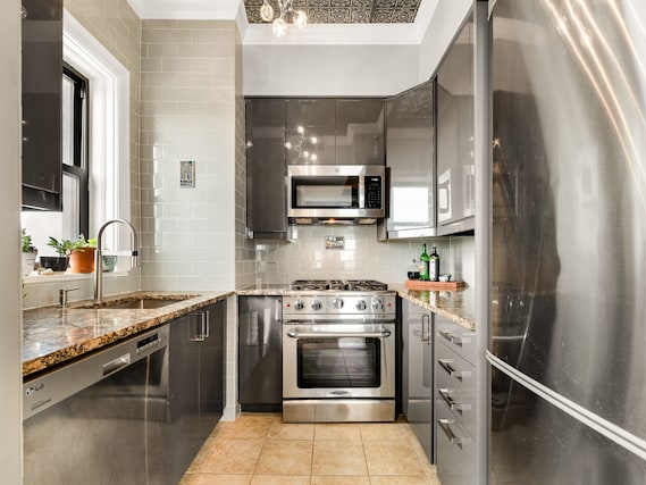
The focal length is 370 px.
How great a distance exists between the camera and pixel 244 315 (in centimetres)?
276

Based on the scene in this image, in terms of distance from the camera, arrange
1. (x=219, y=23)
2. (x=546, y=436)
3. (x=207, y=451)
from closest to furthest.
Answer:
(x=546, y=436) → (x=207, y=451) → (x=219, y=23)

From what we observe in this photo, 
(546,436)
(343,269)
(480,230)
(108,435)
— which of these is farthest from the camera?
(343,269)

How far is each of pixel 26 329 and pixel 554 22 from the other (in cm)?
180

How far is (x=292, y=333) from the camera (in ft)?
8.73

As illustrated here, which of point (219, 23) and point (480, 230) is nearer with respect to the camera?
point (480, 230)

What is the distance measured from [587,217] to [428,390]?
154 centimetres

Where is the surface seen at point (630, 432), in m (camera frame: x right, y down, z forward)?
(0.57, 0.35, 0.68)

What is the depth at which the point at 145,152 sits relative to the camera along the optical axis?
2727mm

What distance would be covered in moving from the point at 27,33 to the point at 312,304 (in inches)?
80.0

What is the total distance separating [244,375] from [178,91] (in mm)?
2141

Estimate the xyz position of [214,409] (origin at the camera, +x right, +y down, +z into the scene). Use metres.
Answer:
(-0.70, 1.07, 2.38)

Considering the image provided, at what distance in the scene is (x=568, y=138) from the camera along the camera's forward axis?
880mm

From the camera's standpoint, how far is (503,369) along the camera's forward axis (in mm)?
1206

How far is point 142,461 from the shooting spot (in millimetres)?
1399

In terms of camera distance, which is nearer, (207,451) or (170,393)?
(170,393)

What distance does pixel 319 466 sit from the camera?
211cm

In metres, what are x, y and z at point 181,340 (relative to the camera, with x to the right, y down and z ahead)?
(-0.70, 0.48, 1.84)

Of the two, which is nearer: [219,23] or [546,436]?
[546,436]

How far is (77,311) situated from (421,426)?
1.92 m

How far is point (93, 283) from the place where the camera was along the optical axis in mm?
2121

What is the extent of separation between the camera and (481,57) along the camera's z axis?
1470mm

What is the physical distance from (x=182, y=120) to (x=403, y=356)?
2324mm
